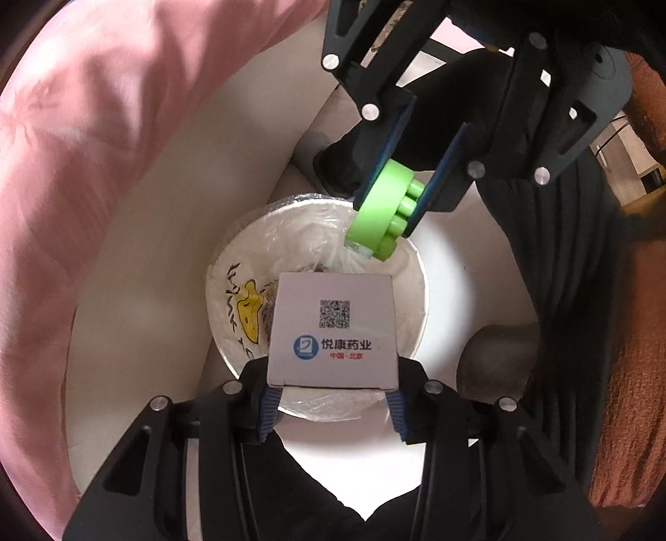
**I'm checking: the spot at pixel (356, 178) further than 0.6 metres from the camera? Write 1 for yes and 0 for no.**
0

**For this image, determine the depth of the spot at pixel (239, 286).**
roughly 0.326 metres

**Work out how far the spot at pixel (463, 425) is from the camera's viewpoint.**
roughly 0.056 metres

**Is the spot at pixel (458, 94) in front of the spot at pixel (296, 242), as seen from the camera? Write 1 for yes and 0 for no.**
1

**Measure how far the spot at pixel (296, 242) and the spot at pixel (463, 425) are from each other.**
roughly 0.330 metres

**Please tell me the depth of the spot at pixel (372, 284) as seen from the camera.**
roughly 0.091 metres

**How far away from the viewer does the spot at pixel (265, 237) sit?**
roughly 0.296 metres

